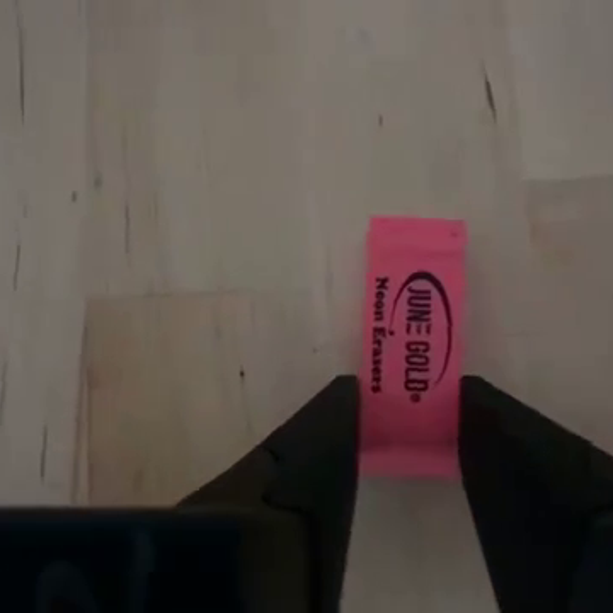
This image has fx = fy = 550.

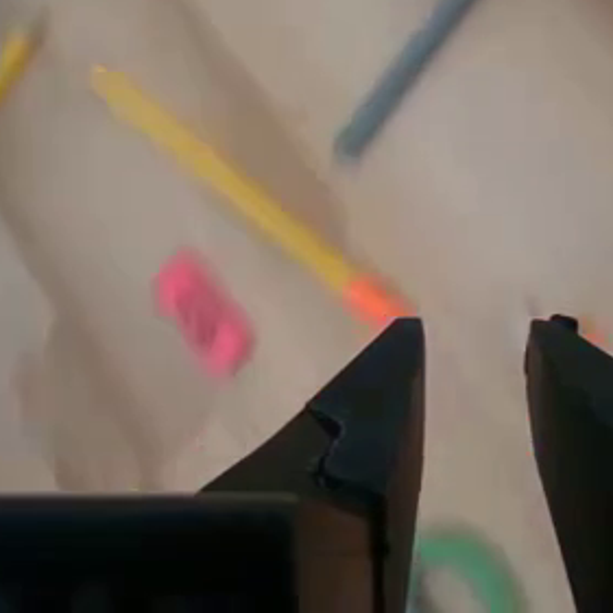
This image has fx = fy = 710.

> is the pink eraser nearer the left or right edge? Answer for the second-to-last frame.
right
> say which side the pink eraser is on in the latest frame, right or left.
left
